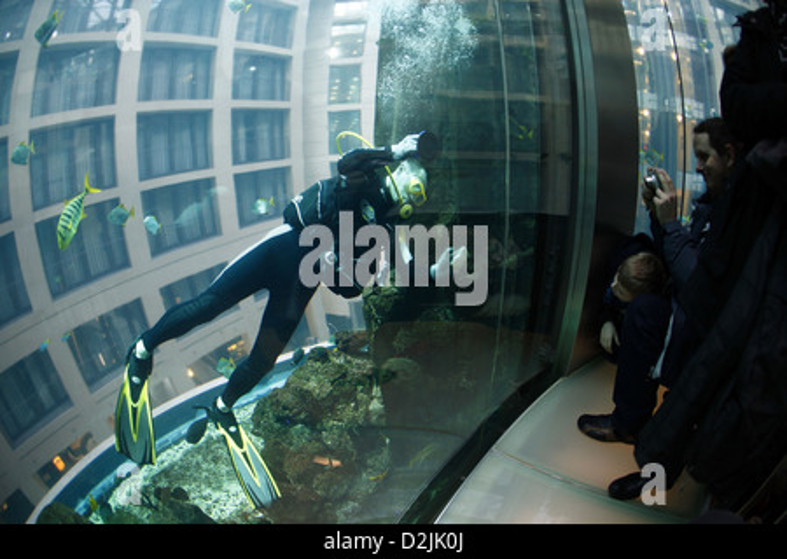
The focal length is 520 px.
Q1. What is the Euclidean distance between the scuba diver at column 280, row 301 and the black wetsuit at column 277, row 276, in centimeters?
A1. roughly 10.2 centimeters

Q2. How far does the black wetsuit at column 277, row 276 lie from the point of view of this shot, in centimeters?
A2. roughly 209.9 centimeters

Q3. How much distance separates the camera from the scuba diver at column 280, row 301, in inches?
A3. roughly 83.3 inches

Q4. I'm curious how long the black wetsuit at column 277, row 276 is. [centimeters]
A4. roughly 127.0 centimeters

